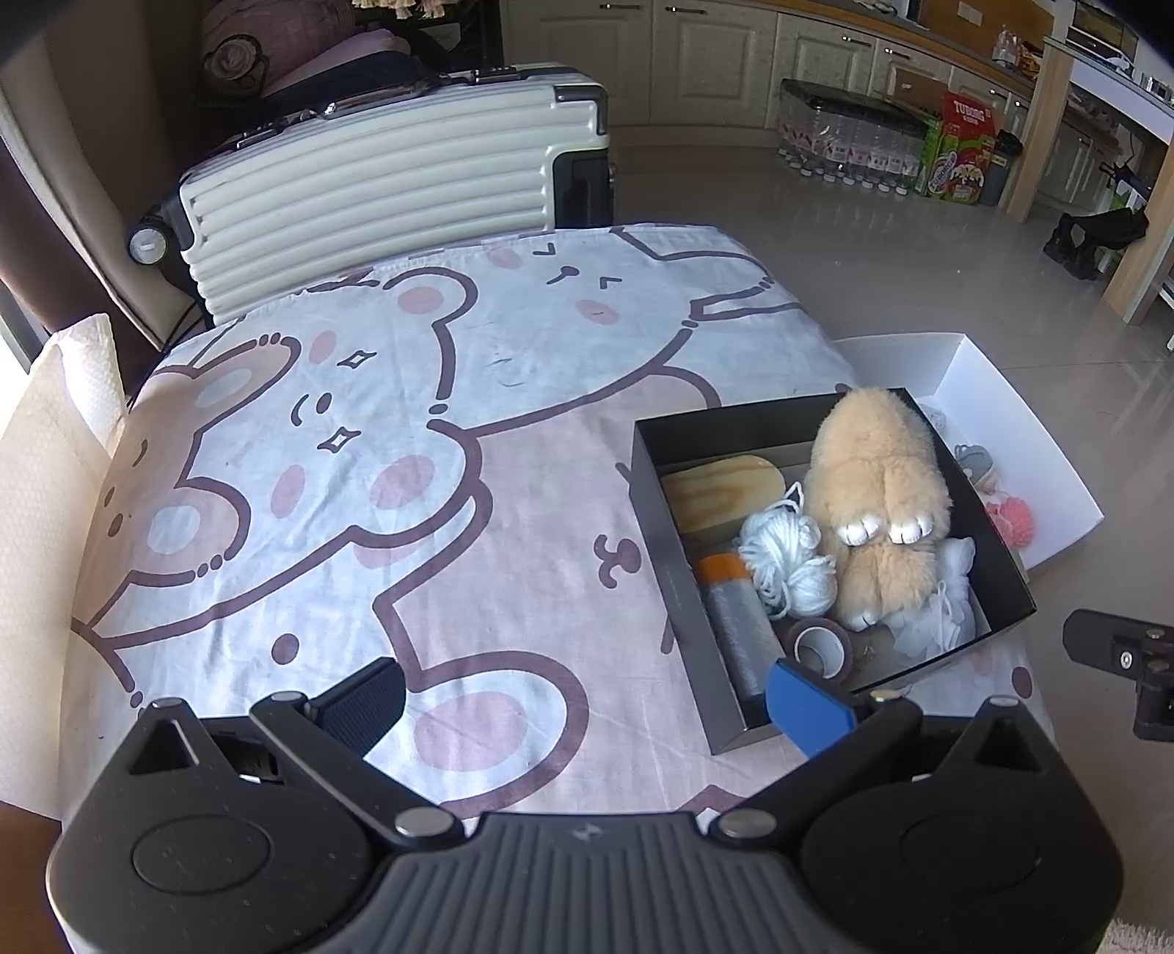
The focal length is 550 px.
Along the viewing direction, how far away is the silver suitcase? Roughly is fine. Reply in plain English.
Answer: Looks like 43 cm.
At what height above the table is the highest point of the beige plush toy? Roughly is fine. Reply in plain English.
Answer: It reaches 8 cm.
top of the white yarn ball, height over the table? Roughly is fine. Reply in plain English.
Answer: Its top is 5 cm up.
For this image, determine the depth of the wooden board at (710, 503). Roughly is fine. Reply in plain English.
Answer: Its depth is about 32 cm.
